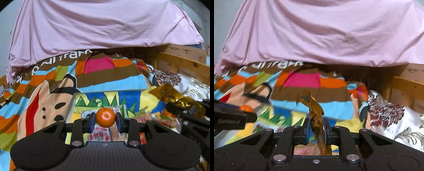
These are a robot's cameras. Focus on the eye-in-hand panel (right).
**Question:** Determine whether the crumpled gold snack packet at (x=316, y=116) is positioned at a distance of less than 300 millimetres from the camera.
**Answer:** Yes

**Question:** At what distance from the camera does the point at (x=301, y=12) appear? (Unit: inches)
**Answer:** Roughly 25.1 inches from the viewpoint.

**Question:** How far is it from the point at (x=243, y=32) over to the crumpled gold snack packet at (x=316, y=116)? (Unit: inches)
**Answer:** Roughly 38.1 inches in a straight line.

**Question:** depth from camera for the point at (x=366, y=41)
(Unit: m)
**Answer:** I'd say 0.508 metres.

